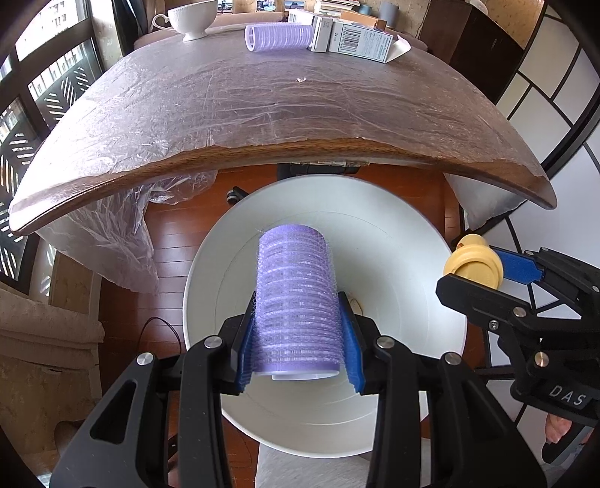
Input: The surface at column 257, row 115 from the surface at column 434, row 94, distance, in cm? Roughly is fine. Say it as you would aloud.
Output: twenty-one centimetres
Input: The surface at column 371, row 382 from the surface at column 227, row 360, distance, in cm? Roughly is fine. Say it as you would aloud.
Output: five centimetres
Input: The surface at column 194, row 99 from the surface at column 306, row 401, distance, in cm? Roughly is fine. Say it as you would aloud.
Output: thirty-one centimetres
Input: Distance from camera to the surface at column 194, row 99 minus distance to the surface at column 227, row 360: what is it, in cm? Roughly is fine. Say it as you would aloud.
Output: seven centimetres
